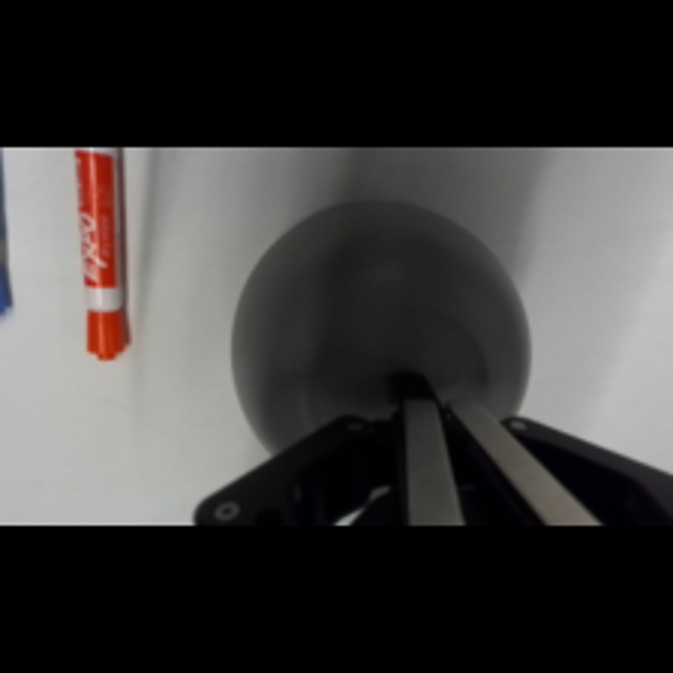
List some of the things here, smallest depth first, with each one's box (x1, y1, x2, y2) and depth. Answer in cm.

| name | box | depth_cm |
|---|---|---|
| gray bowl | [234, 204, 532, 451] | 14.6 |
| red marker | [75, 147, 129, 361] | 18.0 |

